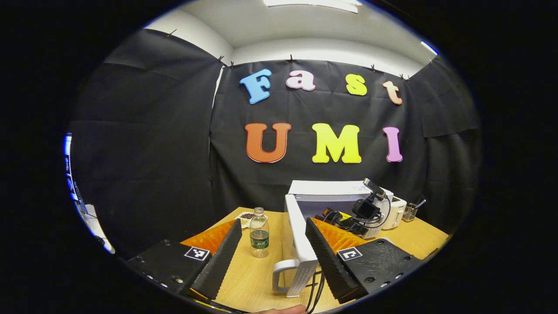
**How far does the point at [295, 113] lie from the point of view of this shot? Answer in millimeters. Format: JSON**
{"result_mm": 862}

**What's the as-the-crow-flies distance from the point at [376, 74] to the point at [212, 178]? Answer in millimeters. Format: JSON**
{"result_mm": 1613}

**From the camera, how far is the point at [212, 178]? Answer in millimeters. Format: JSON**
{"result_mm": 830}

**What distance separates the point at [280, 69] from the camera? Answer in millimeters. Format: JSON**
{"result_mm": 884}

**Work out how far the point at [210, 183] is from the camera's viewpoint. Answer in millimeters. Format: JSON**
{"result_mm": 817}

**What is the distance between the camera and the point at [161, 138]? Answer in millimeters. Format: JSON**
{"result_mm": 524}

**Range to the point at [226, 179]? Answer in millimeters. Format: JSON**
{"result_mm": 859}

**Find the distance between the point at [376, 74] and the camera. Answer in millimeters. Format: JSON**
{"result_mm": 757}

